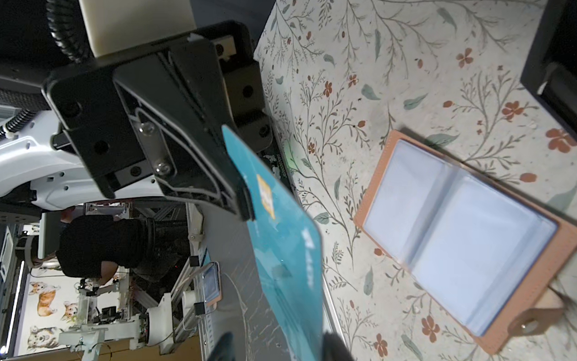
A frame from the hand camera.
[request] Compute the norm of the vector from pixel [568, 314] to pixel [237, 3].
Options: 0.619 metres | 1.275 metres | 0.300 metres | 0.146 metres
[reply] 0.619 metres
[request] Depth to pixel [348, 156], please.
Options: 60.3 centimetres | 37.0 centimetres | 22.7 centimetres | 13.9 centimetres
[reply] 37.0 centimetres
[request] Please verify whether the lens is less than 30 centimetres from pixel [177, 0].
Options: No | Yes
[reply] Yes
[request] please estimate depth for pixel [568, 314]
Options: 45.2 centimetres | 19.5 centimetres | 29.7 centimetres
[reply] 19.5 centimetres
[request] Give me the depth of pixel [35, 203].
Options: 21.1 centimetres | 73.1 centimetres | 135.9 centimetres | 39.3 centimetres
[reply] 39.3 centimetres
